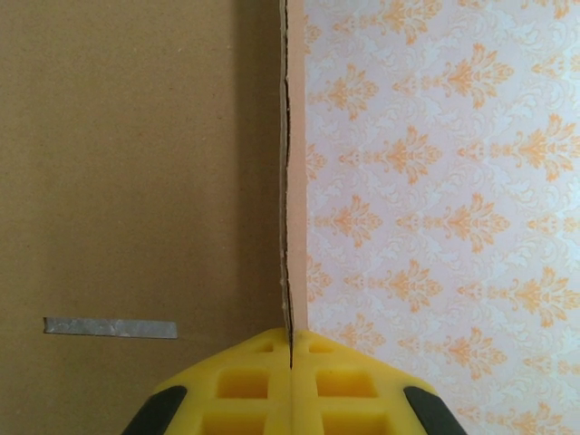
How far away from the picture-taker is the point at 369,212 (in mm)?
400

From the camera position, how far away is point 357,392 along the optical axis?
0.241 feet

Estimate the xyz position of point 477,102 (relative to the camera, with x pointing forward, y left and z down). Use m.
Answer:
(0.342, -0.178, -0.109)

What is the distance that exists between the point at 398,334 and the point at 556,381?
15.5cm

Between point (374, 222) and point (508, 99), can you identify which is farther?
point (374, 222)

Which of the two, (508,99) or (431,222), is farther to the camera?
(431,222)

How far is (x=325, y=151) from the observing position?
40.8cm

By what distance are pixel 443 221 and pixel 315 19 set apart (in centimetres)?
26.0

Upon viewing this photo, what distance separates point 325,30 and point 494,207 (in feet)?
0.848

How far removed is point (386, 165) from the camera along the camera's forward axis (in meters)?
0.385

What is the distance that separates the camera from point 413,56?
0.357m

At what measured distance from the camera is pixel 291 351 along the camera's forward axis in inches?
3.08

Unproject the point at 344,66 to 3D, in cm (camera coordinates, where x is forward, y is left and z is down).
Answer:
(38.6, -5.6, -16.2)

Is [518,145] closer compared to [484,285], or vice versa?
[518,145]

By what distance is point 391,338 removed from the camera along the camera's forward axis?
0.411 metres

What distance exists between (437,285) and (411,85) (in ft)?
0.697

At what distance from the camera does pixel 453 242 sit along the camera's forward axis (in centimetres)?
36.9

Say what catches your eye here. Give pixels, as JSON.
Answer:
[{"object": "cardboard panel", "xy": [137, 181]}]
